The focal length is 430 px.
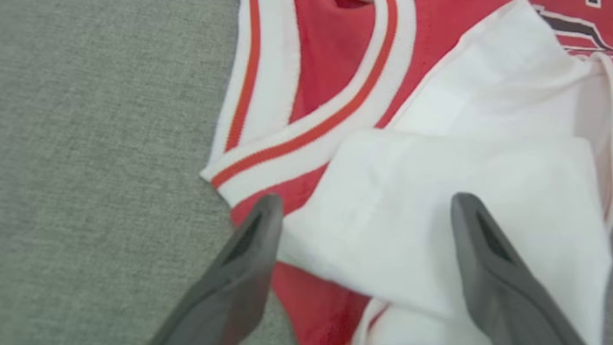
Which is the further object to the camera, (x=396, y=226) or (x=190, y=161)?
(x=190, y=161)

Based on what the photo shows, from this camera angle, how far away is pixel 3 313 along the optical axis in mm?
101

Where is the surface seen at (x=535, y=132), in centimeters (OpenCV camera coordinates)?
(7.4, -1.3, 12.8)

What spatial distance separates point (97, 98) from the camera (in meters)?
0.14

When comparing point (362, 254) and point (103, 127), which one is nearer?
point (362, 254)

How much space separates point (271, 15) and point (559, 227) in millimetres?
122

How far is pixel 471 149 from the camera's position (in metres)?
0.11

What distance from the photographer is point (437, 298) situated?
0.297 feet

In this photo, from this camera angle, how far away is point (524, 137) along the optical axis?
128mm

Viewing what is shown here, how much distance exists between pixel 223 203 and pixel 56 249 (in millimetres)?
42

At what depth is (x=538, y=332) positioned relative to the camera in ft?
0.20

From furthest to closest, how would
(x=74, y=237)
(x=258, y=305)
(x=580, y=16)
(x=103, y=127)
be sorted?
(x=580, y=16) > (x=103, y=127) > (x=74, y=237) > (x=258, y=305)

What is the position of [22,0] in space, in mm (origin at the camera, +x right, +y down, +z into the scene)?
(-103, -63, 165)

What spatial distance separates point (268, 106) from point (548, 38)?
9.3cm

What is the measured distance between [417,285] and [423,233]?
0.54 inches

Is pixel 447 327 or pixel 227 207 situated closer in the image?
pixel 447 327

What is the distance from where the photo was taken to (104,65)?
14.8cm

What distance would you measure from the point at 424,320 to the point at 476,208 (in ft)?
0.09

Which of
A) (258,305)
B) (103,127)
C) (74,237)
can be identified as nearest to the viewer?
(258,305)

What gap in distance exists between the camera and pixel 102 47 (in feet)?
0.50

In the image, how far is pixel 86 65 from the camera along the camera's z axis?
0.15 metres

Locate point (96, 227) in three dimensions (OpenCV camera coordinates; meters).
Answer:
(-0.054, 0.014, 0.114)

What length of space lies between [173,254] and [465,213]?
7.4 cm
